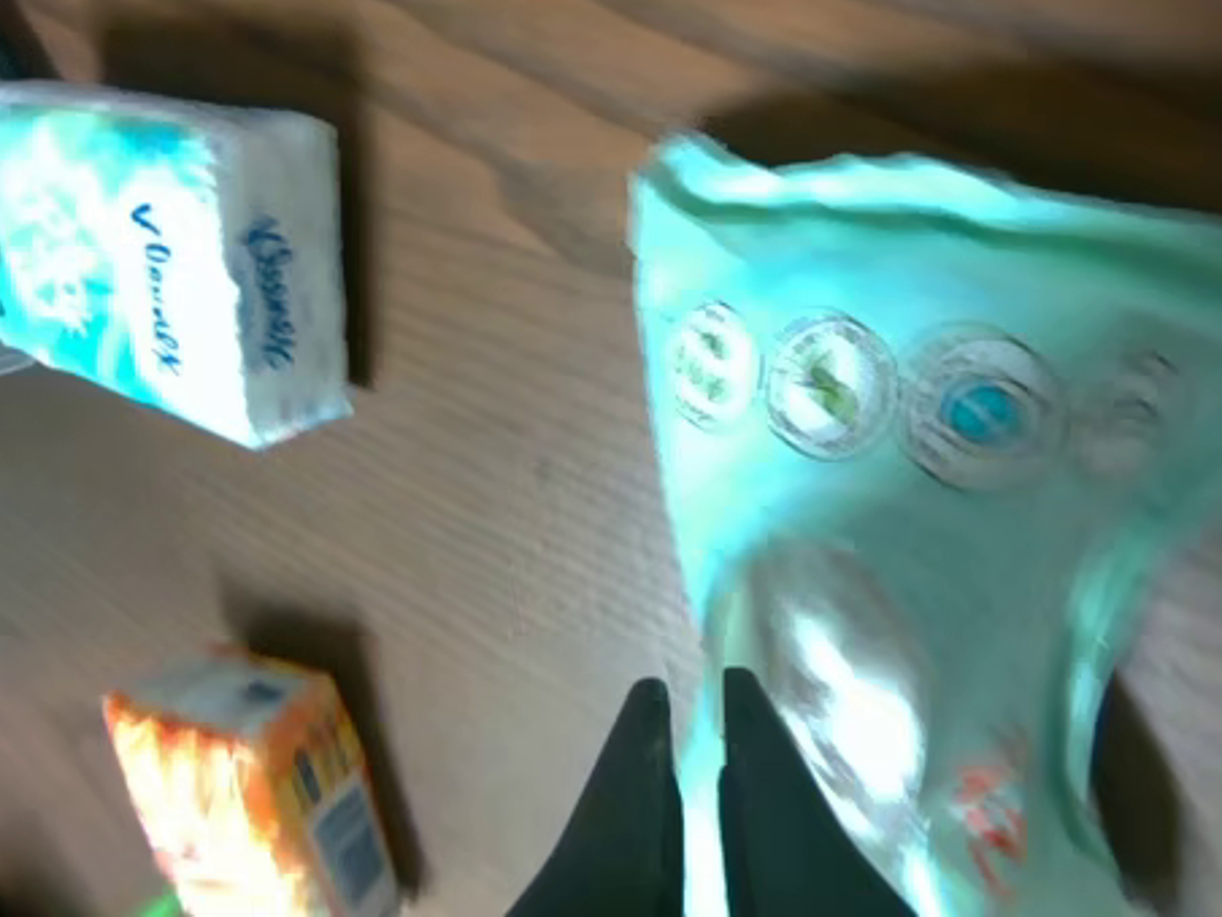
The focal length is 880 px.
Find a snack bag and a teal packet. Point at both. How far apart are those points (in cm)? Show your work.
Snack bag: at (239, 753), depth ≈ 17.7 cm
Teal packet: at (990, 374), depth ≈ 9.4 cm
Difference in the image plane ≈ 14.2 cm
Depth difference = 17.7 − 9.4 = 8.3 cm
Straight-line distance = √(difference in the image plane² + depth difference²) = √(14.2² + 8.3²) = 16.4 cm
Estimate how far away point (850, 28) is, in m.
0.105
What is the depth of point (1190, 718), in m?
0.111
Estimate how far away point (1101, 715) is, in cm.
11.6
